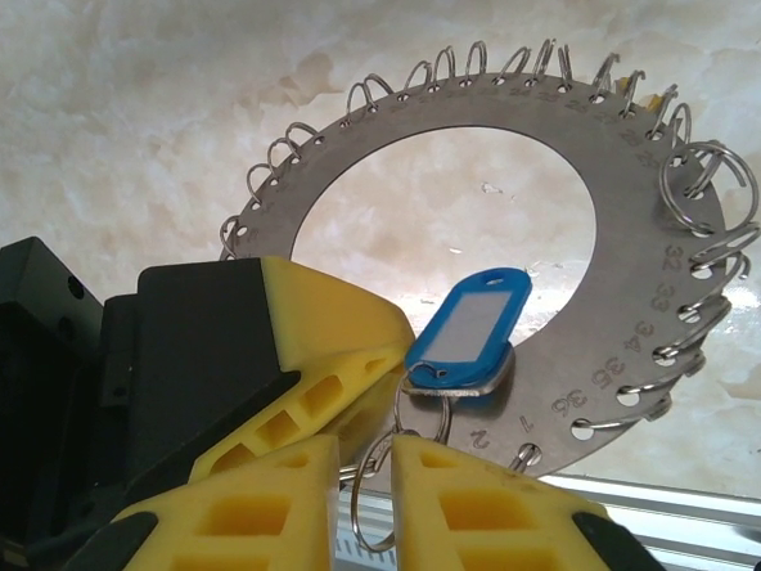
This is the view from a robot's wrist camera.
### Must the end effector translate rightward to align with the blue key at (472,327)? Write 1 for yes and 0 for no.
1

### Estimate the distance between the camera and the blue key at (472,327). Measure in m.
Looks like 0.116 m.

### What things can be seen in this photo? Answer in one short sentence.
A numbered metal ring with many small wire rings, a blue tag, and yellow and black gripper parts are on or above a pale mottled surface.

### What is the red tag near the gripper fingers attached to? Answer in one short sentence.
The tag is blue, not red, and it is attached to a metal ring.

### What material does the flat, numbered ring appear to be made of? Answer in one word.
Metal

